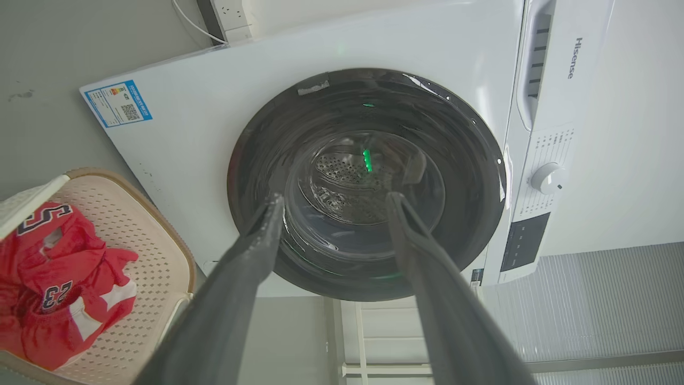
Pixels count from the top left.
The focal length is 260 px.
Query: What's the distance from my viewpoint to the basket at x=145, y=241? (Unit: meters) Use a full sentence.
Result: The basket at x=145, y=241 has a depth from the camera of 0.475 m.
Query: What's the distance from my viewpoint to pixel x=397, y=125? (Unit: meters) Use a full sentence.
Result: Pixel x=397, y=125 has a depth from the camera of 0.416 m.
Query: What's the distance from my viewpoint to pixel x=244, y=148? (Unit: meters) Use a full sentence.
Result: Pixel x=244, y=148 has a depth from the camera of 0.438 m.
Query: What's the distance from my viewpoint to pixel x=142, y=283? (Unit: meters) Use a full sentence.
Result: Pixel x=142, y=283 has a depth from the camera of 0.505 m.
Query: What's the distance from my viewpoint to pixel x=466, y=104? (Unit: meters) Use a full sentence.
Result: Pixel x=466, y=104 has a depth from the camera of 0.373 m.
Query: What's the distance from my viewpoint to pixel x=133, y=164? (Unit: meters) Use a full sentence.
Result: Pixel x=133, y=164 has a depth from the camera of 0.530 m.
